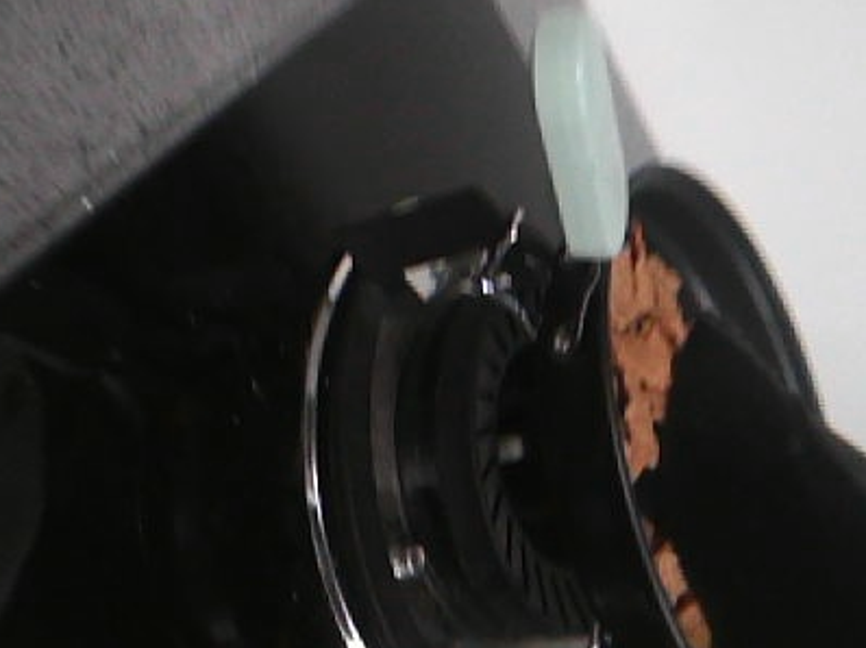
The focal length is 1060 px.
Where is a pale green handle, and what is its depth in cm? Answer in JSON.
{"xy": [573, 94], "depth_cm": 21.6}
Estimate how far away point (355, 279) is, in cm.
31.7
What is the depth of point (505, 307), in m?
0.314
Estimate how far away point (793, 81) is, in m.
0.528
